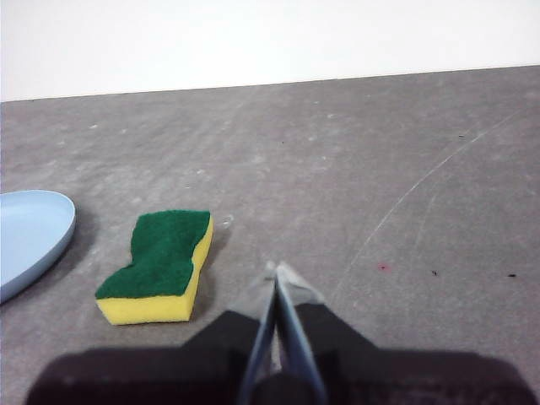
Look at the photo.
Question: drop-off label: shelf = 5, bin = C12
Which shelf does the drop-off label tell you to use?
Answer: Shelf 5

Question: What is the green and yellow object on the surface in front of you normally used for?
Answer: Scrubbing and washing dishes

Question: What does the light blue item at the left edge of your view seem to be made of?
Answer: It seems to be made of smooth plastic or ceramic.

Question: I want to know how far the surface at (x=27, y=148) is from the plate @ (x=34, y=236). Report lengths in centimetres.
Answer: 32.8cm

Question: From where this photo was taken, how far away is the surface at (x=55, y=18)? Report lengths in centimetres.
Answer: 79.0cm

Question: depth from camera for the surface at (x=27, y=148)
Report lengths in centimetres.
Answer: 65.0cm

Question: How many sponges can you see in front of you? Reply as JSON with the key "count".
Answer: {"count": 1}

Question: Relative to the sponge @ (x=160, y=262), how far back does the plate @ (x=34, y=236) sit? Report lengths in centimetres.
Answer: 10.4cm

